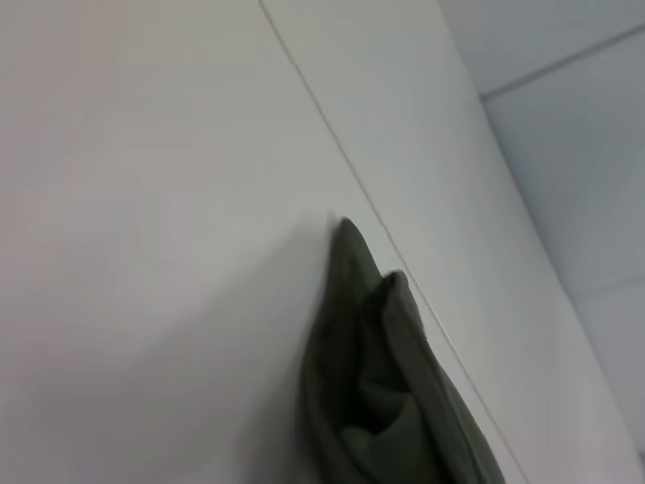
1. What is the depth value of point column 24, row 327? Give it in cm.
around 15.0 cm
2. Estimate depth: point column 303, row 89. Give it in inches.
around 13.9 in
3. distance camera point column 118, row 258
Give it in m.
around 0.183 m
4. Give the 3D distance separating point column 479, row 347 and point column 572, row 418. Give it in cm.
around 31.9 cm
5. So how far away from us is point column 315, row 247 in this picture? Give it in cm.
around 29.9 cm
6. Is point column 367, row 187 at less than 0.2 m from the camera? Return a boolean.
false
